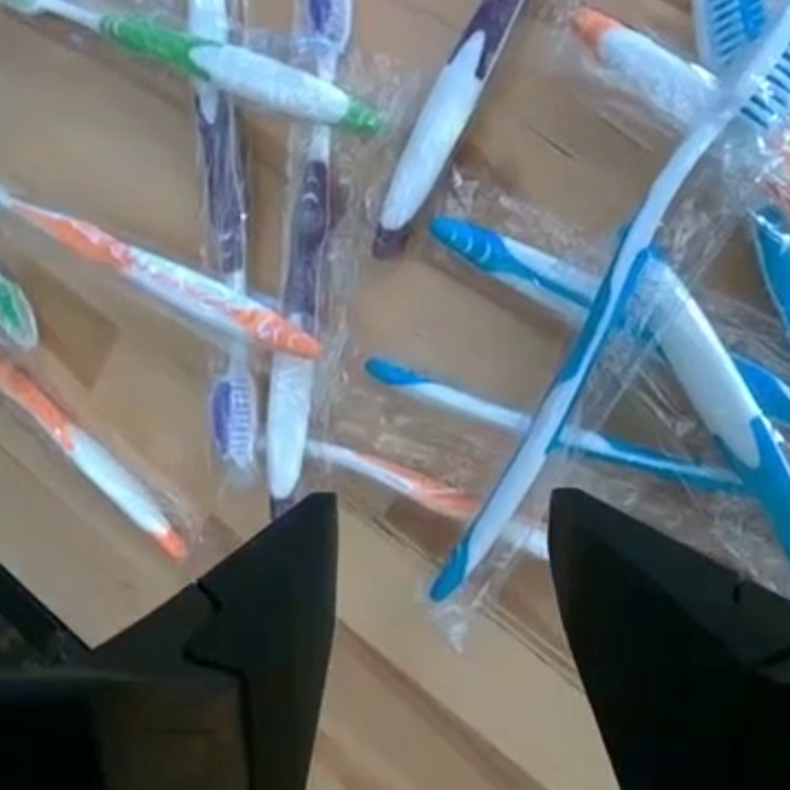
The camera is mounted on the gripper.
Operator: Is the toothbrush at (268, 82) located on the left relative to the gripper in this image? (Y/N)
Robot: Y
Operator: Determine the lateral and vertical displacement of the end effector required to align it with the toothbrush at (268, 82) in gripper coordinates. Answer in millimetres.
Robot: 47 mm to the left and 67 mm up
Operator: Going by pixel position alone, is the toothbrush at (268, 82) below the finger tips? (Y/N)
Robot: N
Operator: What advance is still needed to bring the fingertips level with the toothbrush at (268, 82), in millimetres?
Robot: around 139 mm
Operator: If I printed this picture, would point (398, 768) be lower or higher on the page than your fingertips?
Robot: lower
